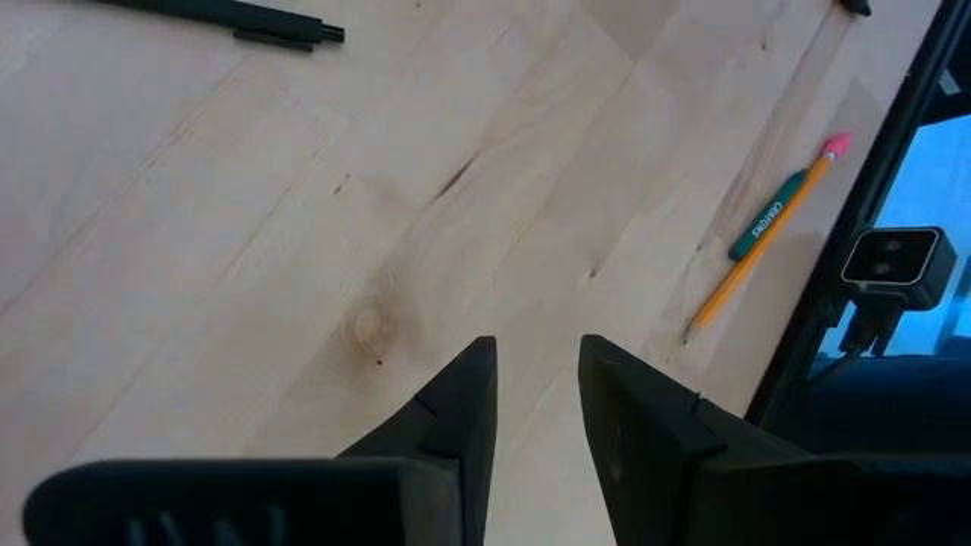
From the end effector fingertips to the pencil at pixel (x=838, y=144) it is 34.1 cm.
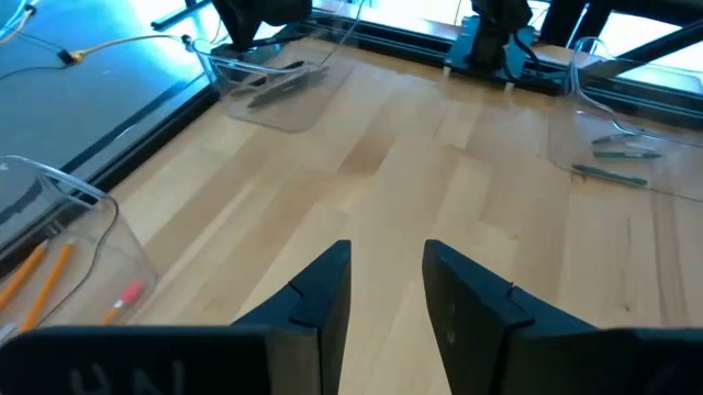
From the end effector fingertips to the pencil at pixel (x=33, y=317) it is 40.3 cm.
